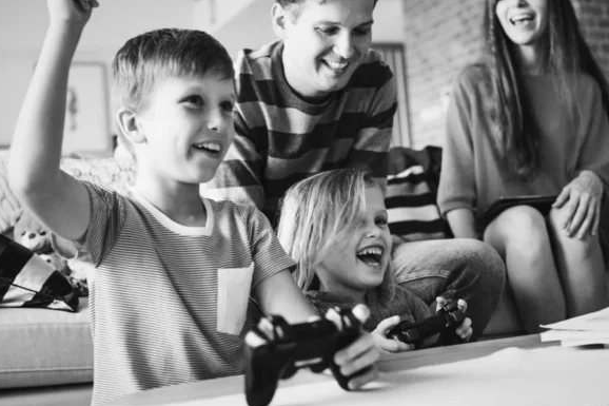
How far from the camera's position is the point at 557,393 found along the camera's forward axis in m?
0.68

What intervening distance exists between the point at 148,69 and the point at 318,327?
0.52 metres

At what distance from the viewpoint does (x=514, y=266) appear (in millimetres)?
1709

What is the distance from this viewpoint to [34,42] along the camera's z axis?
7.64 metres

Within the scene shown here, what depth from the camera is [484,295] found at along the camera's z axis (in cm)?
160

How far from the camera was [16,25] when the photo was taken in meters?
7.03

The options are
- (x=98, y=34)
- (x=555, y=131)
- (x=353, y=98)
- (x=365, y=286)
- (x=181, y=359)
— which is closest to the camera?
(x=181, y=359)

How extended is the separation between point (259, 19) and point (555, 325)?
6.02 meters

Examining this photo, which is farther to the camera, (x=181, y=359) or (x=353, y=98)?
(x=353, y=98)

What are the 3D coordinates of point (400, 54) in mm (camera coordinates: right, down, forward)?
(1153, -1777, 8470)

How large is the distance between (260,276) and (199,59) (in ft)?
1.08

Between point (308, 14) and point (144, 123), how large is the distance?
0.56 m

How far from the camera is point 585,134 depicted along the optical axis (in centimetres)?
199

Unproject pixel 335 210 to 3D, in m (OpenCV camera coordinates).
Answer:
(0.06, 0.01, 1.39)

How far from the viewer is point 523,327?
1781mm

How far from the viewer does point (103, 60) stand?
820 centimetres

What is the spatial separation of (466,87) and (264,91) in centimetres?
69

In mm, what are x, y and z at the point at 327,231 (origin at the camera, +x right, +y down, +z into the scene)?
(45, 56, 1396)

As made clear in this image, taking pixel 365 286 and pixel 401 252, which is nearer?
pixel 365 286

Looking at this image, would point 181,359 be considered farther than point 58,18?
Yes

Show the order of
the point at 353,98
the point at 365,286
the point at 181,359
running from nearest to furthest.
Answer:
the point at 181,359
the point at 365,286
the point at 353,98

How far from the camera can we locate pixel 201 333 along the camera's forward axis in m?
1.00

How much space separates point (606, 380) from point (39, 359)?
1114mm
